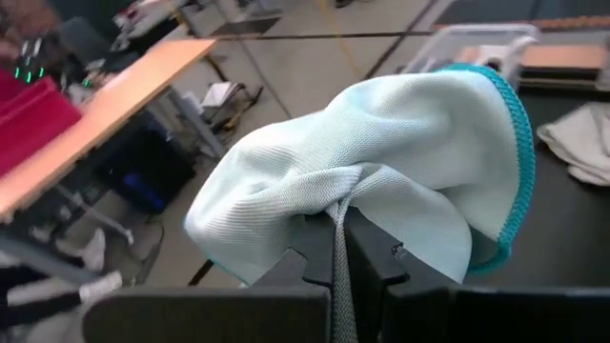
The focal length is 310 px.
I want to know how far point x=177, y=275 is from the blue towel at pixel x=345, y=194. 80.6 inches.
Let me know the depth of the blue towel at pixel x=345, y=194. 3.9 inches.
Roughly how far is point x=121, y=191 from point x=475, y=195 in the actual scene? 98.2 inches.
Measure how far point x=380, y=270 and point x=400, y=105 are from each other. 2.7 inches.
